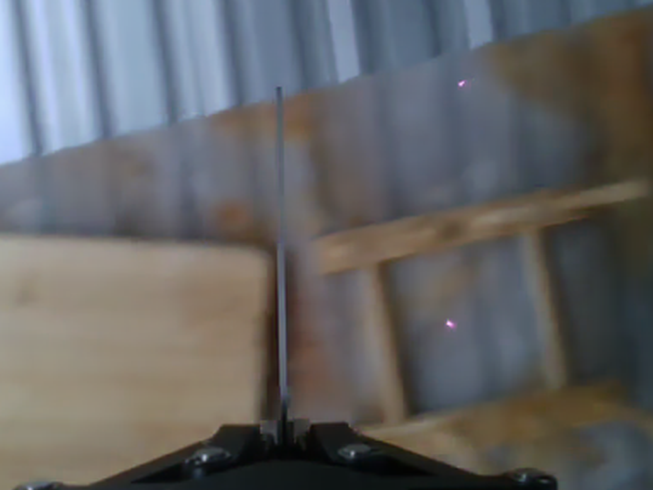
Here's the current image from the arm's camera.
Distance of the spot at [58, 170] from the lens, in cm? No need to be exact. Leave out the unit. 43
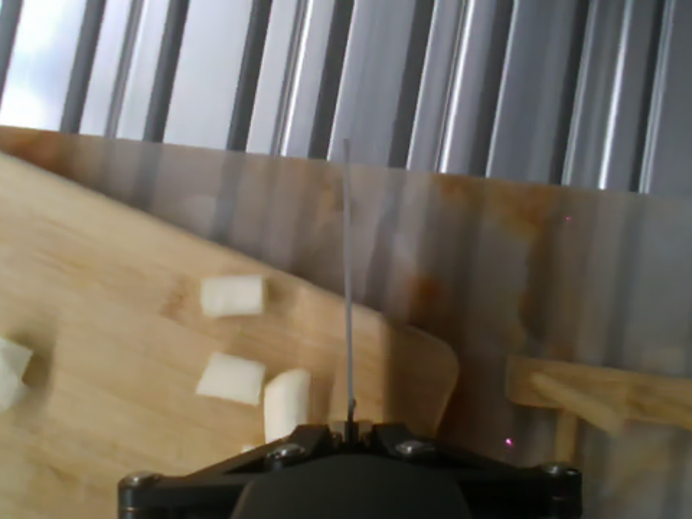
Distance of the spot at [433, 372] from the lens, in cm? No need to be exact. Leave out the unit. 30
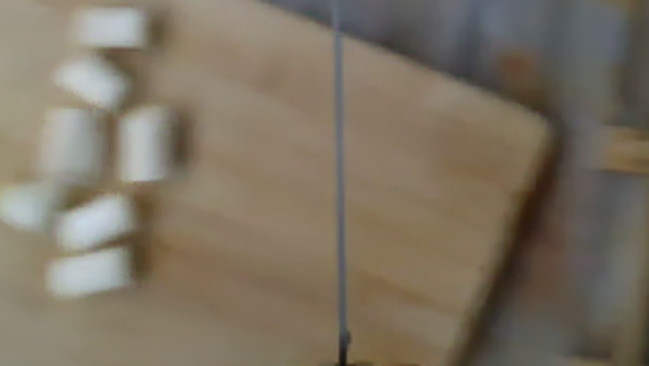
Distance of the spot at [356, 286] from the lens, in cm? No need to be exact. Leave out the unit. 43
